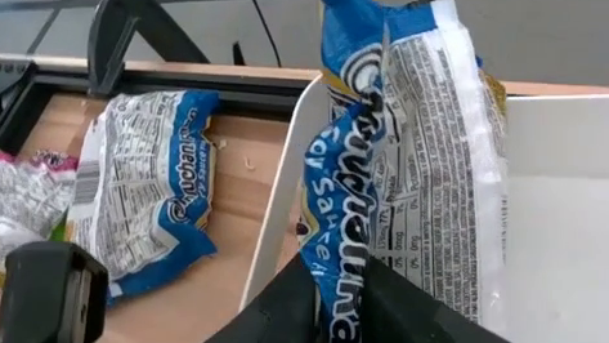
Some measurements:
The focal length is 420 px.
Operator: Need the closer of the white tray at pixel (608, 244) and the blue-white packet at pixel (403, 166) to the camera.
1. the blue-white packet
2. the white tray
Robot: 1
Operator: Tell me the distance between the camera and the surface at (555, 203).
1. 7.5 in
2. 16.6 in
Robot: 1
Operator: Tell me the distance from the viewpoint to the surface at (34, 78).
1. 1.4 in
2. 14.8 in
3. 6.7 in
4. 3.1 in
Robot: 2
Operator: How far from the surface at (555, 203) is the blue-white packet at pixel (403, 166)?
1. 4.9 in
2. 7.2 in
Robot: 1
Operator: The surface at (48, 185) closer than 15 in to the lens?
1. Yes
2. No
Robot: 1
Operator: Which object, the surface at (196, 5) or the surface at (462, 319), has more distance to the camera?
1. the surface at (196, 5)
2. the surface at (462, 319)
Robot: 1
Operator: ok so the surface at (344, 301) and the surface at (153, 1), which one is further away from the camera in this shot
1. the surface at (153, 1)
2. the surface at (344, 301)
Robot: 1
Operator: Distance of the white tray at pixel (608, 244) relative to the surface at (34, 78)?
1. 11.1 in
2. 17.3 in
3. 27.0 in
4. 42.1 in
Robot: 2
